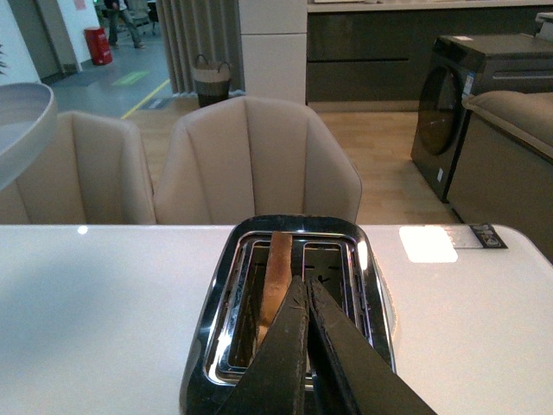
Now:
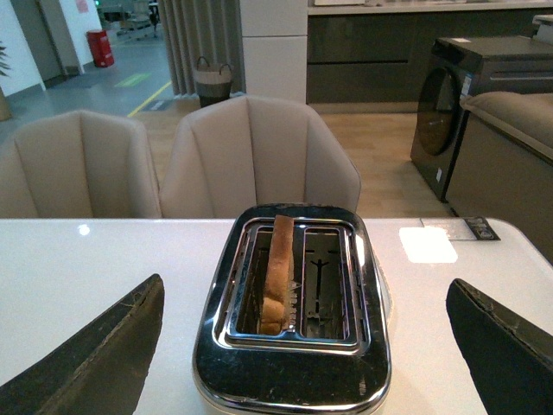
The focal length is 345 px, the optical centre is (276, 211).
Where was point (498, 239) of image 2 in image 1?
[505, 247]
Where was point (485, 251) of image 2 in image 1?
[491, 260]
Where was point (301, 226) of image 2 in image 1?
[301, 241]
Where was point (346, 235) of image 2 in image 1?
[349, 251]
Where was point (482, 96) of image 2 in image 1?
[484, 95]
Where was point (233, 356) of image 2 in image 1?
[224, 394]
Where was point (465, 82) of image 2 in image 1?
[467, 81]
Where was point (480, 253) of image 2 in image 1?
[487, 263]
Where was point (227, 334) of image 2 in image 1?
[218, 367]
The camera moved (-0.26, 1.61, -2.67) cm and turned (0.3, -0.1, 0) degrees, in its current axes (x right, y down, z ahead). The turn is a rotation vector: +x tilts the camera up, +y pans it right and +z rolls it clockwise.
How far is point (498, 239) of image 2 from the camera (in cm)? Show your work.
Match in image 1: (505, 247)
Lens distortion: small
Corrected for the turn = (505, 247) rotated by (-0.3, 0.1, 0) degrees = (506, 249)
Disparity in y = 249 - 239 = 10 px
Pixels from centre = 249 - 211 = 38 px
Depth = (focal length * move down - pixels from centre * move ahead) / disparity = (345 * 1.61 - 38 * (-2.67)) / 10 = (555.45 - (-101.46)) / 10 = 656.91 / 10 = 65.7 cm
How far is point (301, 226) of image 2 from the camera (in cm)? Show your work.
Match in image 1: (301, 241)
Lens distortion: small
Corrected for the turn = (301, 241) rotated by (-0.3, 0.1, 0) degrees = (302, 243)
Disparity in y = 243 - 226 = 17 px
Pixels from centre = 243 - 211 = 32 px
Depth = (focal length * move down - pixels from centre * move ahead) / disparity = (345 * 1.61 - 32 * (-2.67)) / 17 = (555.45 - (-85.44)) / 17 = 640.89 / 17 = 37.7 cm
